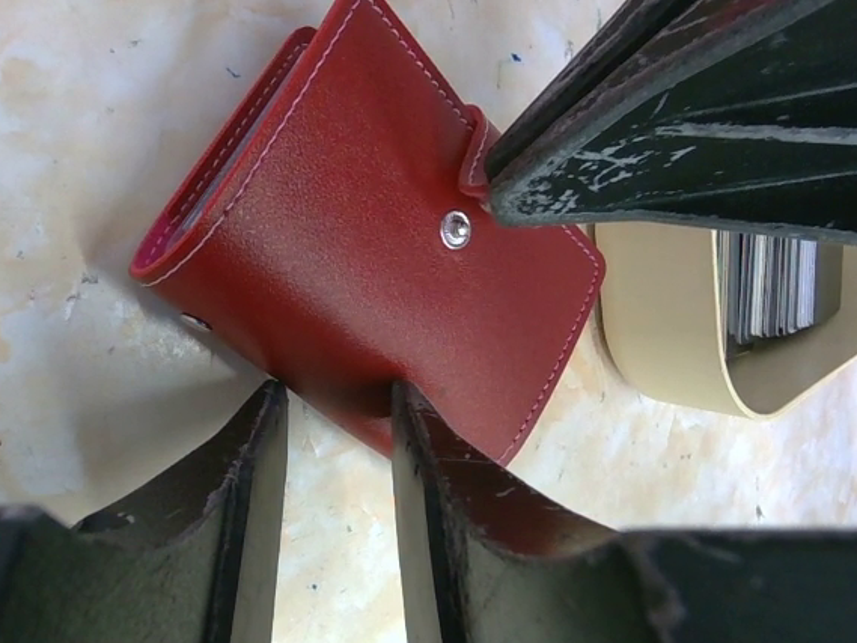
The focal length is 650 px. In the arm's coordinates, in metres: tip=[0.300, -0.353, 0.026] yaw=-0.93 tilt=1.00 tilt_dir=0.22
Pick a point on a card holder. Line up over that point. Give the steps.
Card holder: pixel (329, 252)
Where the gripper would land: (337, 397)
Error right in the image ≈ -0.012 m
Error up in the image ≈ 0.031 m
Image right, in the arm's axes = (cos(yaw), sin(yaw)) = (cos(-0.93), sin(-0.93)) = (0.598, -0.802)
Image up, in the arm's axes = (-sin(yaw), cos(yaw)) = (0.802, 0.598)
Move = error right × image right + error up × image up = -0.012 × (0.598, -0.802) + 0.031 × (0.802, 0.598) = (0.018, 0.028) m
New position = tip + move = (0.300, -0.353) + (0.018, 0.028) = (0.318, -0.325) m
Distance to move = √(0.018² + 0.028²) = 0.033 m
Lined up before the move (within 0.02 m)? 0.033 ≥ 0.02, so no
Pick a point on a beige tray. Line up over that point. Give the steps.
Beige tray: pixel (661, 321)
Where the gripper would land: (337, 397)
Error right in the image ≈ 0.110 m
Error up in the image ≈ 0.017 m
Image right, in the arm's axes = (cos(yaw), sin(yaw)) = (cos(-0.93), sin(-0.93)) = (0.598, -0.802)
Image up, in the arm's axes = (-sin(yaw), cos(yaw)) = (0.802, 0.598)
Move = error right × image right + error up × image up = 0.110 × (0.598, -0.802) + 0.017 × (0.802, 0.598) = (0.079, -0.078) m
New position = tip + move = (0.300, -0.353) + (0.079, -0.078) = (0.379, -0.431) m
Distance to move = √(0.079² + (-0.078)²) = 0.111 m
Lined up before the move (within 0.02 m)? 0.111 ≥ 0.02, so no
